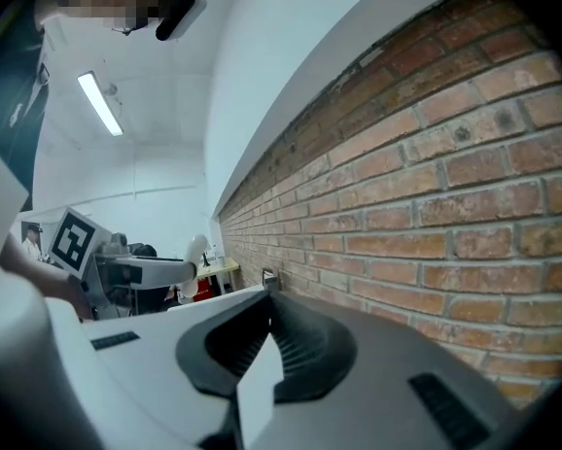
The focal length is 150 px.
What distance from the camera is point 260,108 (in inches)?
14.72

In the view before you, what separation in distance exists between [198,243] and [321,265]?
0.384 metres

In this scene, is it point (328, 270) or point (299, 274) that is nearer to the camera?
point (328, 270)

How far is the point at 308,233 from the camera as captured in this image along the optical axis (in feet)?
1.636

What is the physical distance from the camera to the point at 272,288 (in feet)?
2.037

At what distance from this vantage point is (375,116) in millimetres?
239

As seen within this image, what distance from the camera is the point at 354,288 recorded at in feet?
1.180

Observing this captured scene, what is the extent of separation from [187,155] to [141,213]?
4.339 ft

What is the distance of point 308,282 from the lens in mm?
532

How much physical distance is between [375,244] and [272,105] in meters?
0.430

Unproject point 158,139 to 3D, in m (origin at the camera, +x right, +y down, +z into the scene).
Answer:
(-2.179, -1.528, 1.935)

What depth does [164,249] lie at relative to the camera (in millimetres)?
2019

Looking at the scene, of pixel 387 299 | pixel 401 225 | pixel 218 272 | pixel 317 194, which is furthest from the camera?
pixel 218 272

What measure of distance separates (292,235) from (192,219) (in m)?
2.328

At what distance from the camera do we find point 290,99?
31.2 cm

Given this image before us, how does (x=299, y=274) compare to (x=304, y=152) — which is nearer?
(x=304, y=152)

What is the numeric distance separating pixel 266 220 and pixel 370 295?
58.2 centimetres

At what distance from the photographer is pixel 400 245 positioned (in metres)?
0.251

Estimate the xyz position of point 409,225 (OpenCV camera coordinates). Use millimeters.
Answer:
(246, 1, 230)

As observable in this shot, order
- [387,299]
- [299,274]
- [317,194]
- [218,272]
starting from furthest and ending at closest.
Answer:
[218,272], [299,274], [317,194], [387,299]

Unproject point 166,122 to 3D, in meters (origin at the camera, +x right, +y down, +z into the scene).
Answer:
(-1.796, -1.608, 1.667)

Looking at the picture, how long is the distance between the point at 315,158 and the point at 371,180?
0.192 meters

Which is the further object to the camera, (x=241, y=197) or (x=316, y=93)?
(x=241, y=197)
